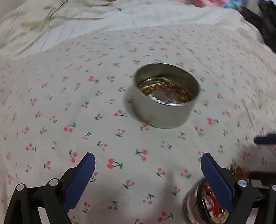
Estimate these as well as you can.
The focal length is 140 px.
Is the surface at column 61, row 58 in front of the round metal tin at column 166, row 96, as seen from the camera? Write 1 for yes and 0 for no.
0
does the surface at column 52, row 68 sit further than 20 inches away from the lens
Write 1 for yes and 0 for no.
0
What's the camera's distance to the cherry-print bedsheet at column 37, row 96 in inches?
It's roughly 8.0 inches from the lens.
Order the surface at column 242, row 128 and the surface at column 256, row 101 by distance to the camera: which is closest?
The surface at column 242, row 128 is closest.
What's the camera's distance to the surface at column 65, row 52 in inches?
The depth is 12.3 inches.
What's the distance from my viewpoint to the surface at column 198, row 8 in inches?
The surface at column 198, row 8 sits about 20.4 inches away.
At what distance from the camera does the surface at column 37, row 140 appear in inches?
Somewhere near 6.5 inches.
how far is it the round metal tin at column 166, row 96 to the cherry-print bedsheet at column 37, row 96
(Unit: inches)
It's about 9.1 inches.
